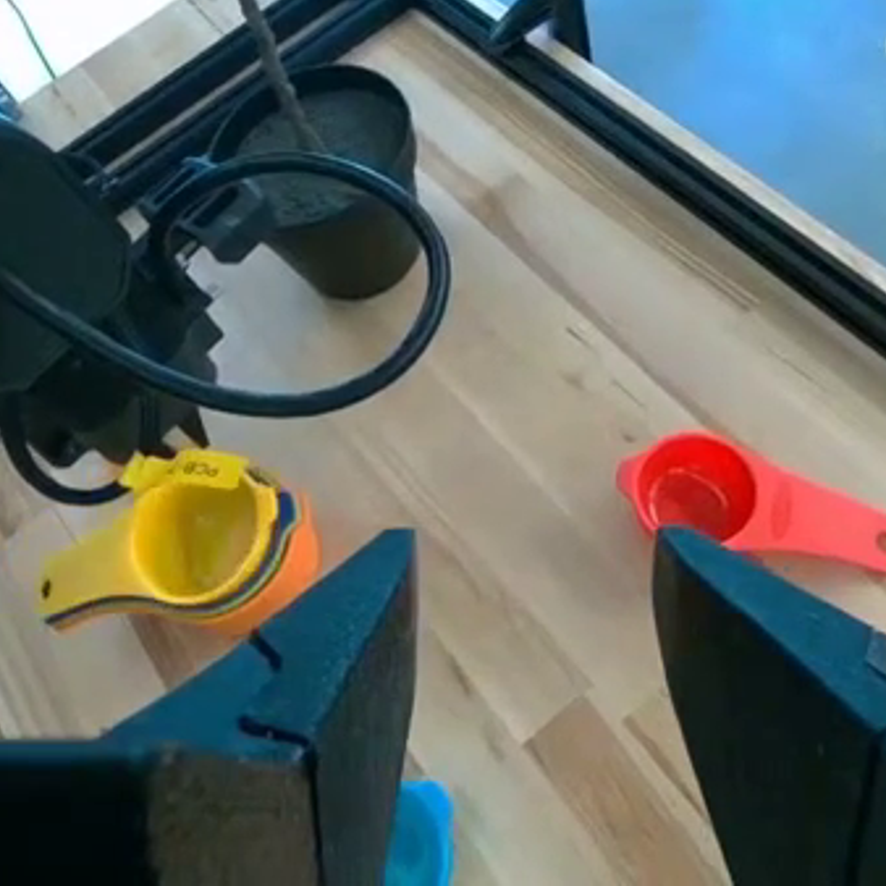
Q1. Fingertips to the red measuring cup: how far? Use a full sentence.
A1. From the end effector fingertips to the red measuring cup it is 337 mm.

